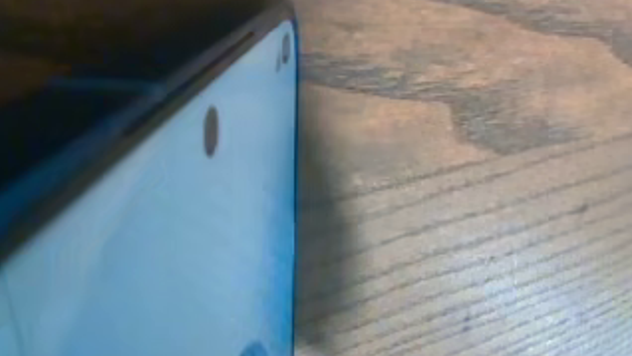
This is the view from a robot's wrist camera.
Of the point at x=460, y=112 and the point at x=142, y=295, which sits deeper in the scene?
point at x=460, y=112
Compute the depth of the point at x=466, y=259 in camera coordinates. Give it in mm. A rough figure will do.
122
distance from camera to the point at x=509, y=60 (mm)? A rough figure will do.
111
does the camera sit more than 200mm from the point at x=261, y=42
no
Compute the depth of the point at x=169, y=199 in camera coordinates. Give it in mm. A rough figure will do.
69
